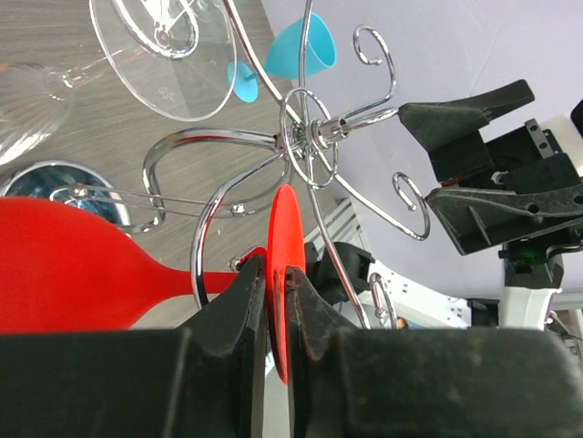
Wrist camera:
**Question:** Is point (413, 99) set back farther from the camera than point (570, 122)?
**Answer:** yes

**Question:** Seen from the camera, which is farther off, point (492, 39) or point (0, 276)? Use a full sentence.
**Answer:** Between point (0, 276) and point (492, 39), the one that lies farther from the camera is point (492, 39).

**Question:** In this picture, how far from the camera is point (123, 319)? Use a full sentence.
**Answer:** Seen from the camera, point (123, 319) lies at a depth of 155 millimeters.

**Question:** Quick one: depth of point (8, 271)? Use a full sentence.
**Answer:** The distance from the camera to point (8, 271) comes out to 141 millimeters.

**Question:** What distance is there between point (570, 122) and point (413, 99)? Use a full sentence.
**Answer:** The segment joining point (570, 122) and point (413, 99) has a length of 444 millimeters.

**Question:** From where this photo was taken, how far away is point (34, 266)? Tell me briefly.
**Answer:** In camera coordinates, point (34, 266) has a depth of 144 millimeters.

**Question:** How much distance lies between point (34, 266) and point (8, 271), point to point? Use a full sentence.
**Answer:** The actual distance between point (34, 266) and point (8, 271) is close to 8 millimeters.

